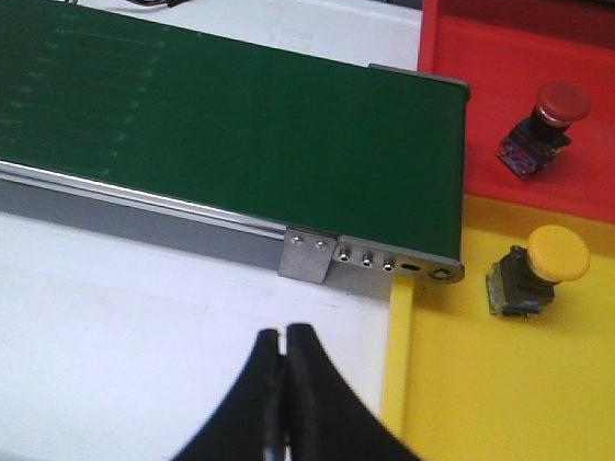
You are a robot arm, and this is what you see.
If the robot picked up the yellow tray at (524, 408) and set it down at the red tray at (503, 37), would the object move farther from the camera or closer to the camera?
farther
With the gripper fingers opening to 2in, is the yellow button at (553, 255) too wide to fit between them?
No
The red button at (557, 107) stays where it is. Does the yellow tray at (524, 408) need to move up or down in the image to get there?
up
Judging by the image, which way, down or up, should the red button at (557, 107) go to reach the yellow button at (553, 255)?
down
